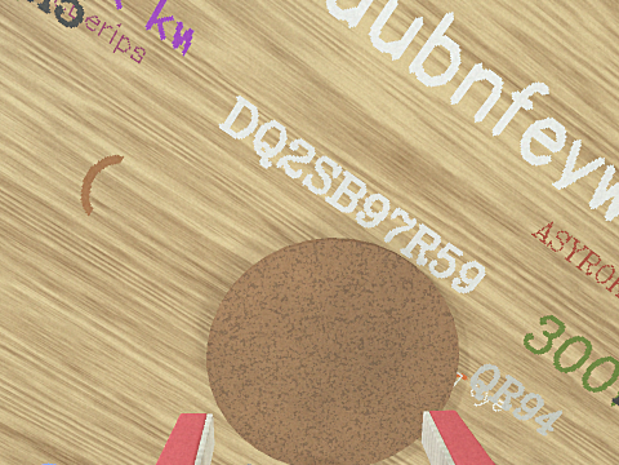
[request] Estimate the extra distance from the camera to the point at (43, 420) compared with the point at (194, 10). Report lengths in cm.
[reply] Around 3.1 centimeters.
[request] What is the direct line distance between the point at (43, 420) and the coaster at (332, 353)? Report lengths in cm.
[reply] Around 12.1 centimeters.
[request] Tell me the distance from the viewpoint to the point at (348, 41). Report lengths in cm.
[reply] Around 15.4 centimeters.
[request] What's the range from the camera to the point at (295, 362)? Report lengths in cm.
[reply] Around 17.5 centimeters.
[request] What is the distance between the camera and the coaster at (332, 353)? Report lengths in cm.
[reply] Around 17.5 centimeters.
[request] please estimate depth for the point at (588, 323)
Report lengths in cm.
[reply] Around 18.3 centimeters.
